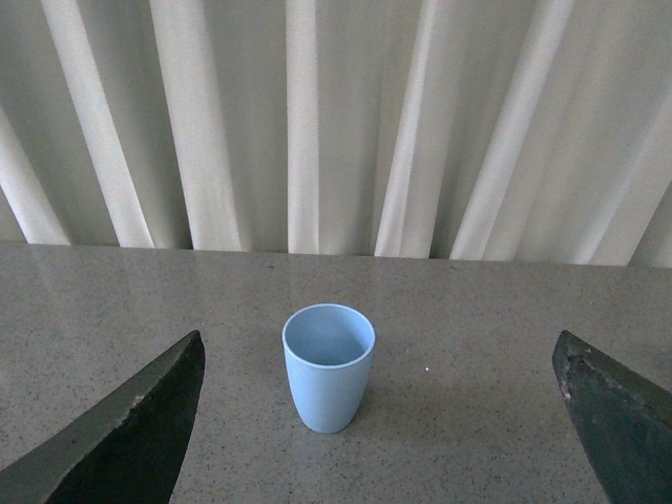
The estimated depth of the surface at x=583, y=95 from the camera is 53cm.
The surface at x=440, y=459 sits 37cm from the camera.
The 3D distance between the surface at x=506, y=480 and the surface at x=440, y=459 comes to 6cm.
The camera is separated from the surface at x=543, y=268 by 64cm.
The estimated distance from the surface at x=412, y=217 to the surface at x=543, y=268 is 22cm.
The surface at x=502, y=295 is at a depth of 58cm.
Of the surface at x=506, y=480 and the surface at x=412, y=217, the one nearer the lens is the surface at x=506, y=480.
